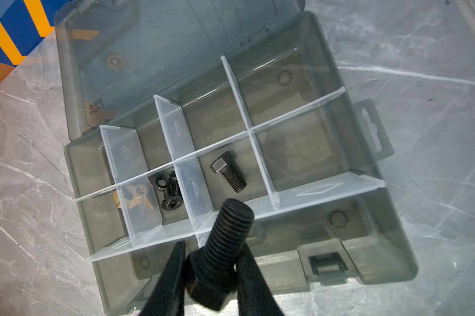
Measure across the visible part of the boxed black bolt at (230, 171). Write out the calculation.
Real span ≈ 4.2 cm
Endpoints: (218, 158), (245, 187)
Span in the image = √((245 - 218)² + (187 - 158)²) = 40 px
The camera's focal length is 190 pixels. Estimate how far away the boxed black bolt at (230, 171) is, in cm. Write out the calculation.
Distance = focal length · real span / span in the image = 190 · 4.2 / 40 = 19.9 cm
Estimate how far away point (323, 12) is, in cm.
18.2
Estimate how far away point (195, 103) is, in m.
0.22
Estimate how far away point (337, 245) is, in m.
0.17
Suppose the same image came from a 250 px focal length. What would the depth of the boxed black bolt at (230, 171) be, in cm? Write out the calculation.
Distance = focal length · real span / span in the image = 250 · 4.2 / 40 = 26.2 cm
